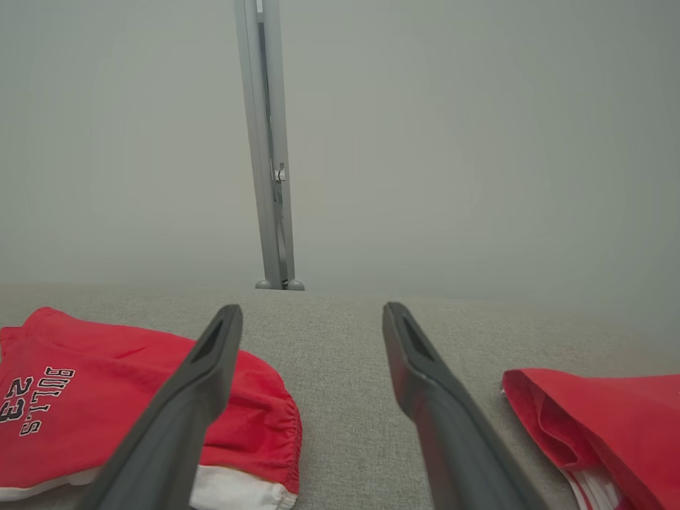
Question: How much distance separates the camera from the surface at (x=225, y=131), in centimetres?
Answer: About 69.3 cm.

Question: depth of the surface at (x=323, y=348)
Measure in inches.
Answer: About 14.1 in.

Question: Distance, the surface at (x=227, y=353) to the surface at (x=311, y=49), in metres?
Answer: About 0.670 m.

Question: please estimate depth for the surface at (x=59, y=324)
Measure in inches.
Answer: About 12.4 in.

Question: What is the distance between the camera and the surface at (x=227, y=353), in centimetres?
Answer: About 8.5 cm.

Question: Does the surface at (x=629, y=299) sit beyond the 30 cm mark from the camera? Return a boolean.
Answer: True

